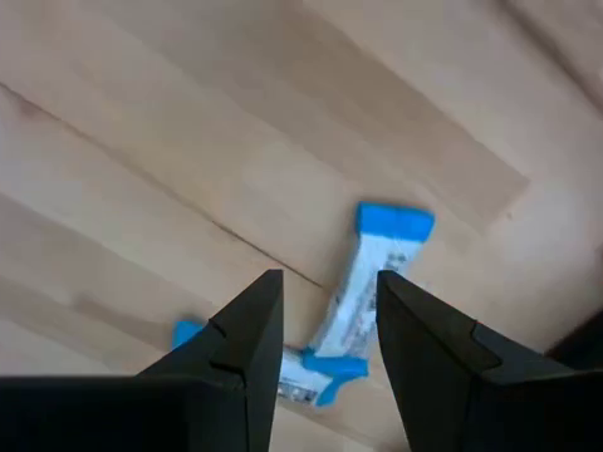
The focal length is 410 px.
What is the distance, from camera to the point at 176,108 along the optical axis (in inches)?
6.49

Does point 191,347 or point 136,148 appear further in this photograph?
point 136,148

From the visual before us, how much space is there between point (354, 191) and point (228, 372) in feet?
0.43

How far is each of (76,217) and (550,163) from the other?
212mm

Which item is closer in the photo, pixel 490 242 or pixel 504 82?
pixel 504 82

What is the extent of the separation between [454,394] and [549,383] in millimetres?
23

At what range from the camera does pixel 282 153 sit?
6.80 inches

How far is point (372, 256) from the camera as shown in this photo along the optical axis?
18.4cm

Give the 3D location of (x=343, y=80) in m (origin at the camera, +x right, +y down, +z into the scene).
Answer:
(0.016, -0.056, 0.158)

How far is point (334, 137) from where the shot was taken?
6.65 inches

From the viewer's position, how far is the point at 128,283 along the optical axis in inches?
8.16

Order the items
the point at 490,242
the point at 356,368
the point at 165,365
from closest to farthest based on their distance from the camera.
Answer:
the point at 165,365
the point at 490,242
the point at 356,368

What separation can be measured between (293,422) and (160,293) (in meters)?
0.12

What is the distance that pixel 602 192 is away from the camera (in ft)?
0.58

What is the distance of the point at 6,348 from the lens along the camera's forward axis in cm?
23.1

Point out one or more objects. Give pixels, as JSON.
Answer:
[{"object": "blue-and-white bar", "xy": [369, 283]}]

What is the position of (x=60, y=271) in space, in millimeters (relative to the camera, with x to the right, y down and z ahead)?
(-121, 23, 205)

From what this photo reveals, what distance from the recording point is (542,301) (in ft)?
0.68
